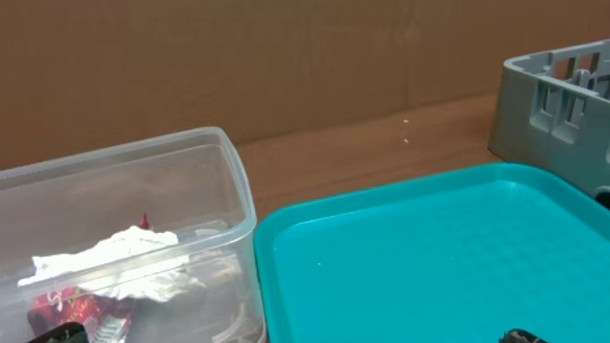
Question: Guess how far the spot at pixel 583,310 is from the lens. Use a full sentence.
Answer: The distance from the camera to the spot at pixel 583,310 is 293 millimeters.

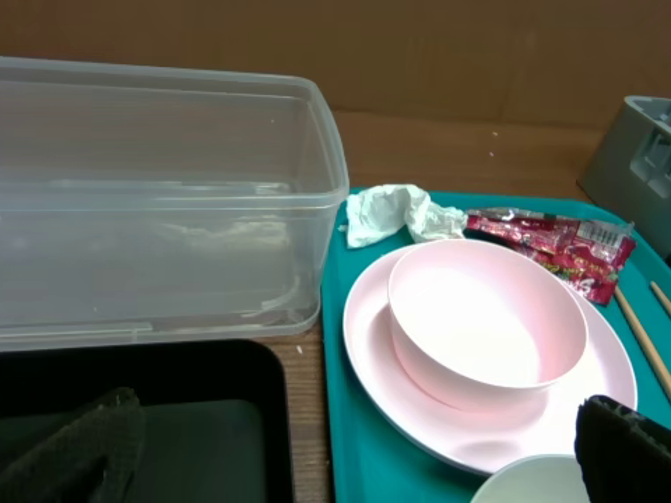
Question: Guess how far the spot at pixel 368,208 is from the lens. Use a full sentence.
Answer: The distance from the camera to the spot at pixel 368,208 is 369 millimeters.

